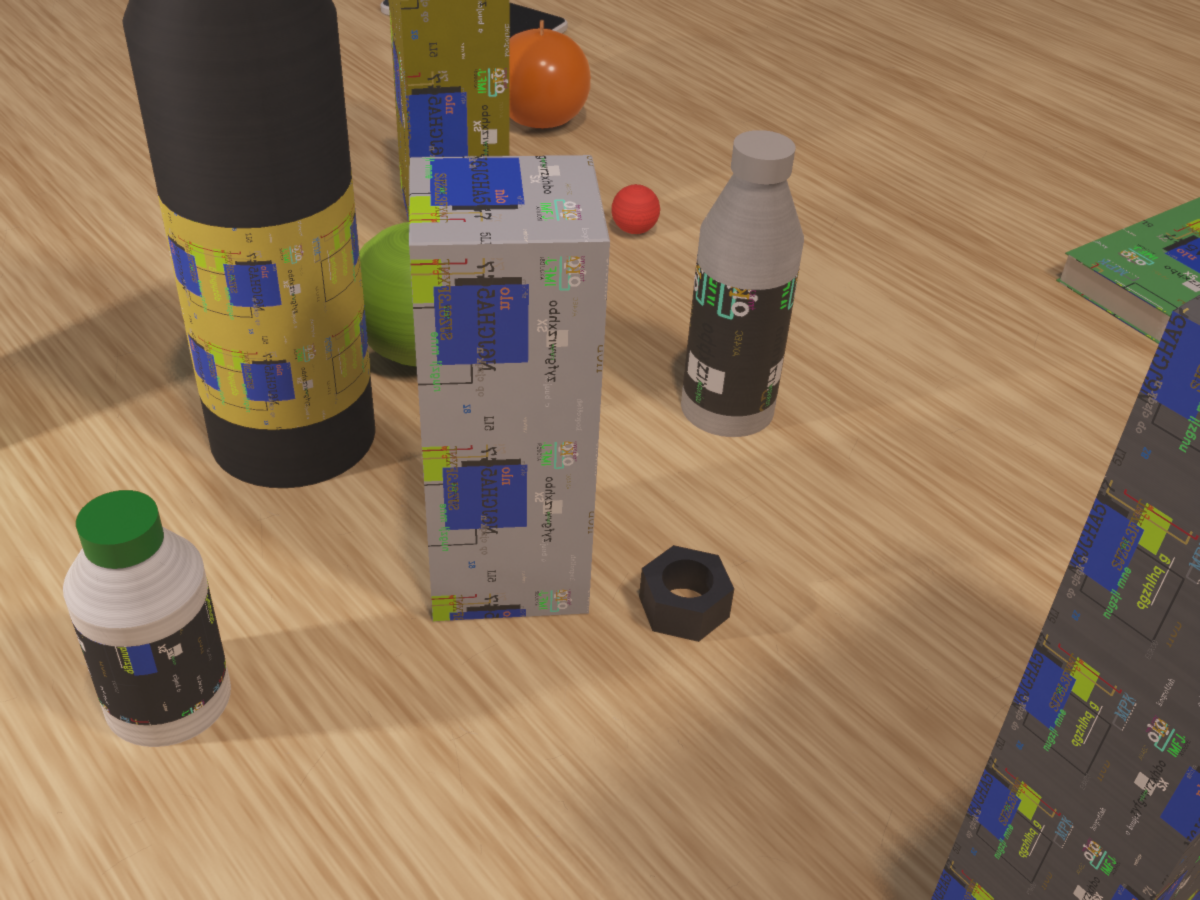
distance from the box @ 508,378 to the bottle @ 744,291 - 183 millimetres
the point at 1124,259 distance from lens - 825 millimetres
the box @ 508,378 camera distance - 508 millimetres
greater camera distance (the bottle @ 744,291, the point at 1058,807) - the bottle @ 744,291
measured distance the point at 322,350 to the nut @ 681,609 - 212 millimetres
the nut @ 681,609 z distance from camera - 585 millimetres
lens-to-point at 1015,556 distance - 648 millimetres
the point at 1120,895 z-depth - 370 millimetres
